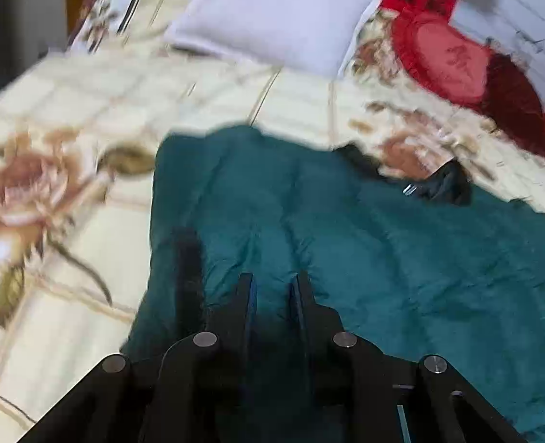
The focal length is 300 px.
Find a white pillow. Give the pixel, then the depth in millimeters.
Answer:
[277, 28], 510 millimeters

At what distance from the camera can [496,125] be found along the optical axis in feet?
2.29

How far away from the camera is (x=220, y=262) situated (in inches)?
5.36

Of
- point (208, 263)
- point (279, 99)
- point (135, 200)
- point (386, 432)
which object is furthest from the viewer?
point (279, 99)

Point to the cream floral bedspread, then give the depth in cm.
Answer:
[36, 197], 21.5 cm

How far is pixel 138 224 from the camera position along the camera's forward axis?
0.22 meters

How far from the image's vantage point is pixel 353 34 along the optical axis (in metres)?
0.56

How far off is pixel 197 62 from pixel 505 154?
665mm

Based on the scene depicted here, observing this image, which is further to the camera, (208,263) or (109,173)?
(109,173)

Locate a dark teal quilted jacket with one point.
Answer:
(398, 265)

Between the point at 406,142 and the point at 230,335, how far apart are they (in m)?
0.41

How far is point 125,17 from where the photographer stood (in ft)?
1.78

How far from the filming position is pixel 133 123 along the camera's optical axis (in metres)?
0.31

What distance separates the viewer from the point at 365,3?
0.56 m

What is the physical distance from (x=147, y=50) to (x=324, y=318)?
629 millimetres

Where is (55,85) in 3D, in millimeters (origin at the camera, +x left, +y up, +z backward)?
(331, 205, -328)

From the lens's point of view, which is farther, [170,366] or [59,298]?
[59,298]

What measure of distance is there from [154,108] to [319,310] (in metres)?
0.34

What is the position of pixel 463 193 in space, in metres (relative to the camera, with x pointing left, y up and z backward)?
(-0.205, 0.029, -0.271)

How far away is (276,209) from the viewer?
16.9 centimetres
